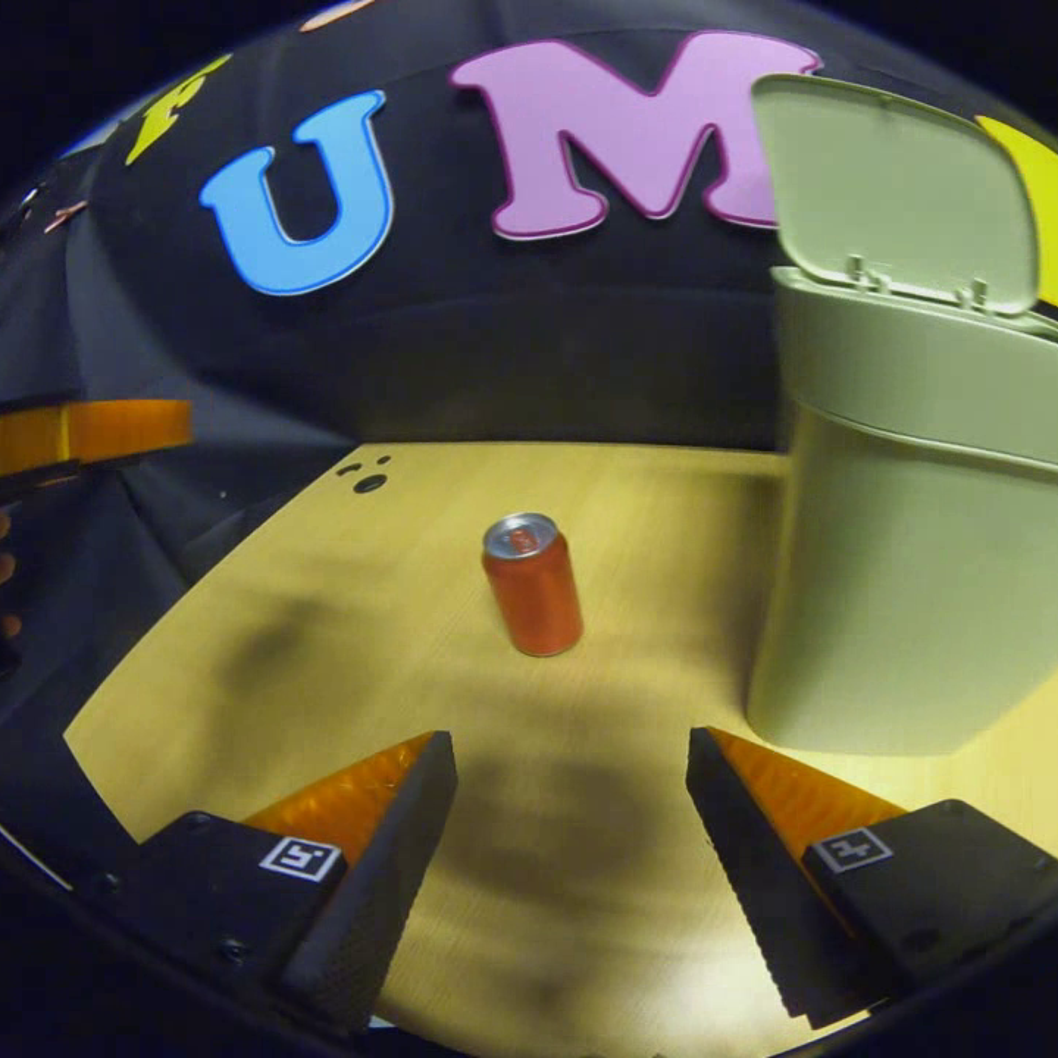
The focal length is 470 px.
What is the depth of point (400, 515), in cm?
57.4
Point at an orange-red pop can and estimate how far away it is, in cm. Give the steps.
Location: (526, 548)
Opposite edges: (494, 592), (572, 576)
Size in pixels = √((572 - 494)² + (592 - 576)²) = 80 px
Real size ≈ 5.4 cm
Depth = focal length · real size / size in pixels = 470 · 5.4 / 80 = 31.7 cm
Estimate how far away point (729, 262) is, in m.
0.346
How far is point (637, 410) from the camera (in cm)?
54.9
